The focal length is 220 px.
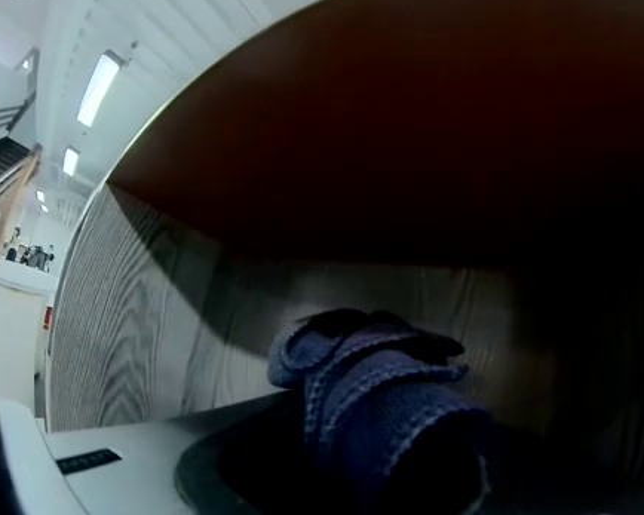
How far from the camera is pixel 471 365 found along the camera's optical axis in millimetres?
102

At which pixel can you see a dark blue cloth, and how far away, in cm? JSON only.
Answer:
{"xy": [373, 377], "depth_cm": 6.6}

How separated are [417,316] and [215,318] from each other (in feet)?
0.539

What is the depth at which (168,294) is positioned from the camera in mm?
149

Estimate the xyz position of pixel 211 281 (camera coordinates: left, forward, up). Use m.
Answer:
(0.094, 0.182, -0.019)

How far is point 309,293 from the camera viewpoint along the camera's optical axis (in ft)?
0.559

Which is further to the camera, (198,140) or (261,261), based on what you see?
(261,261)

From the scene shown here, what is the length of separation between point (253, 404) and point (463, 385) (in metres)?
0.111

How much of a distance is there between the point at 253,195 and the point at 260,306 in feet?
0.367

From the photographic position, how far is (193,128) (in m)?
0.066

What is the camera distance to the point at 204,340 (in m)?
0.173

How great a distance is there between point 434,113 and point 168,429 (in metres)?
0.113

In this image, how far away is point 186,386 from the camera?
0.154 metres

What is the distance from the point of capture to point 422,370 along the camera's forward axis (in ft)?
0.217

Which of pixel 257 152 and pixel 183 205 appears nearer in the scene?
pixel 257 152

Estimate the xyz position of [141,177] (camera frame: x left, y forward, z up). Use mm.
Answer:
(94, 100, 44)

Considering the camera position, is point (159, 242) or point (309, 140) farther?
point (159, 242)

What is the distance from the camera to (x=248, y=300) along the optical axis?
0.644ft
